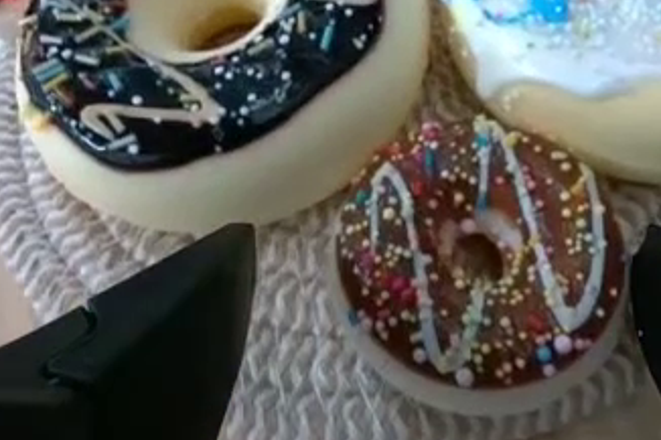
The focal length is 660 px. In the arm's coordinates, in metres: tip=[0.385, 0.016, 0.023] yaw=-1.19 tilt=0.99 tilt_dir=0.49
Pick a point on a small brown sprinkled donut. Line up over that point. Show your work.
Small brown sprinkled donut: pixel (479, 258)
Spot straight below the gripper: (455, 263)
Gap right in the picture ≈ 0.004 m
Gap up in the picture ≈ -0.003 m
Picture right, in the arm's axes = (cos(yaw), sin(yaw)) = (cos(-1.19), sin(-1.19)) = (0.372, -0.928)
Picture up, in the arm's axes = (-sin(yaw), cos(yaw)) = (0.928, 0.372)
Move = gap right × picture right + gap up × picture up = 0.004 × (0.372, -0.928) + (-0.003) × (0.928, 0.372) = (-0.001, -0.005) m
New position = tip + move = (0.385, 0.016) + (-0.001, -0.005) = (0.384, 0.011) m
Length of the move = √((-0.001)² + (-0.005)²) = 0.005 m
Already lined up (within 0.02 m)? 0.005 < 0.02, so yes
